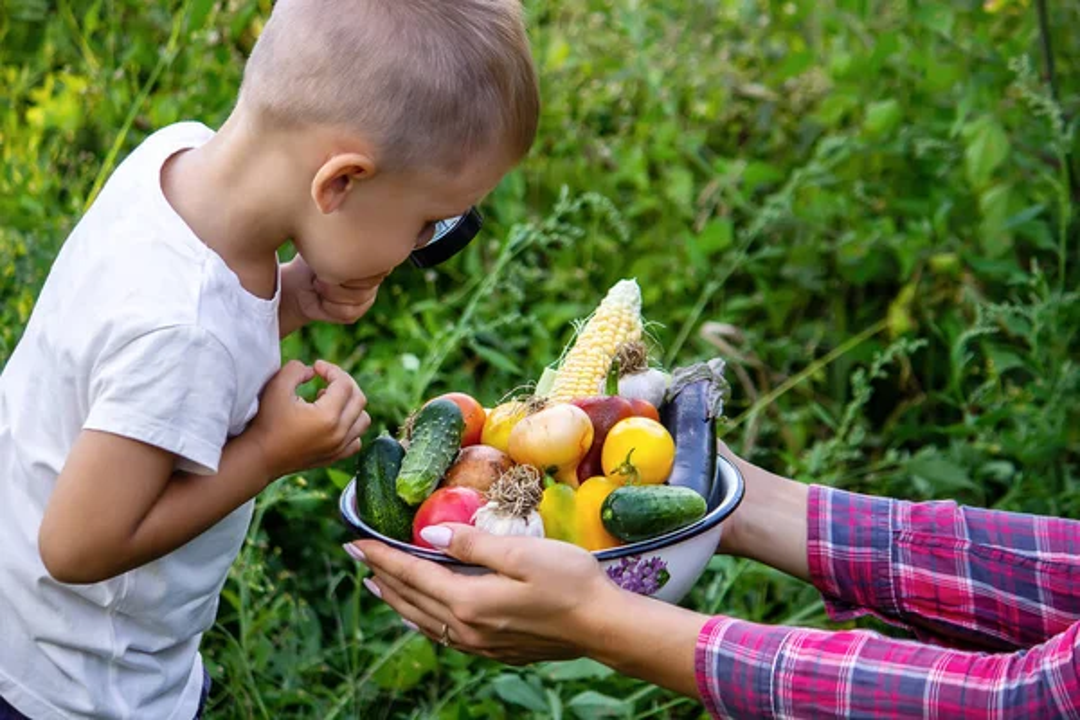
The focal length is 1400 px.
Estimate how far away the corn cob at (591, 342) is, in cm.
217.0
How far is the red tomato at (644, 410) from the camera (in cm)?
199.3
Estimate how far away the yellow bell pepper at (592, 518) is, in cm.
182.6
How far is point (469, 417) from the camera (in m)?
1.998
